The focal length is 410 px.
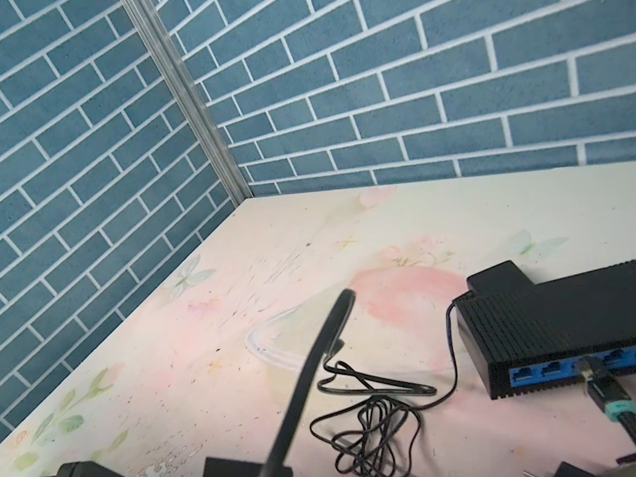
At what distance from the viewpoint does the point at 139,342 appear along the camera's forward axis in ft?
1.854

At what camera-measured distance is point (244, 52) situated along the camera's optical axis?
2.223 feet

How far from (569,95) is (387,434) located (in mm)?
362

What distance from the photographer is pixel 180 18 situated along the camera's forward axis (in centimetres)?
70.6

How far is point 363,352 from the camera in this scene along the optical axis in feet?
1.262

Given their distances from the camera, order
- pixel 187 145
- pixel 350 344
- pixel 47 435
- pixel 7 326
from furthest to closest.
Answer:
1. pixel 187 145
2. pixel 7 326
3. pixel 47 435
4. pixel 350 344

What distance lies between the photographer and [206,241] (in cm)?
75.9

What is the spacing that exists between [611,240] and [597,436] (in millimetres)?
173

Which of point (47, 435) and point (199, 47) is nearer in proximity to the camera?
point (47, 435)

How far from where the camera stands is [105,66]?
68.6 cm

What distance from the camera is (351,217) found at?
0.594 meters

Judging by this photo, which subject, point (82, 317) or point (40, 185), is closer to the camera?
point (40, 185)

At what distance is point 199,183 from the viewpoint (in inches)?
32.54

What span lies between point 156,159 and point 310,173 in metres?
0.284

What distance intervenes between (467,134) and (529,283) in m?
0.263

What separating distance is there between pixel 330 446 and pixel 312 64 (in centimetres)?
48.2

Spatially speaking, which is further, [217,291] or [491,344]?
[217,291]

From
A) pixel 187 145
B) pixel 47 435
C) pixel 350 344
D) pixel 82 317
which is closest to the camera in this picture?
pixel 350 344

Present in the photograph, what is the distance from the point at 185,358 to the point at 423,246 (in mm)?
298

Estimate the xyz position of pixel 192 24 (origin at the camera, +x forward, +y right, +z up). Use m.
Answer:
(0.701, -0.209, 0.322)

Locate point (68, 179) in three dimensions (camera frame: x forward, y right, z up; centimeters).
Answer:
(64.0, -41.3, 9.5)

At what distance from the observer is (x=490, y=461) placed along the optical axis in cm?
27.2

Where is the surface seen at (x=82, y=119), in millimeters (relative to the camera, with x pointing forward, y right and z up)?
(658, -392, 187)
